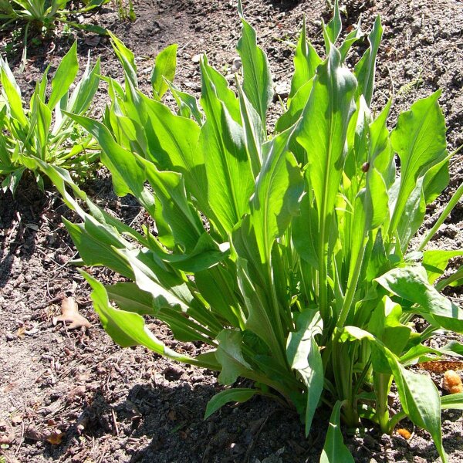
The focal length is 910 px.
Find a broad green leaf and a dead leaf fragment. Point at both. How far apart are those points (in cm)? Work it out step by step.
Broad green leaf: pixel (328, 130), depth ≈ 83.4 cm
Dead leaf fragment: pixel (71, 315), depth ≈ 119.5 cm
Offset in the image plane ≈ 36.2 cm
Depth offset = 119.5 − 83.4 = 36.1 cm
Straight-line distance = √(offset in the image plane² + depth offset²) = √(36.2² + 36.1²) = 51.1 cm
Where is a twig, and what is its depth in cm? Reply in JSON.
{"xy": [21, 428], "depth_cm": 107.2}
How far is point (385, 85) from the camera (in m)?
1.344
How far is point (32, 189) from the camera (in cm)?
138.1
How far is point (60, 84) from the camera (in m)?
1.365
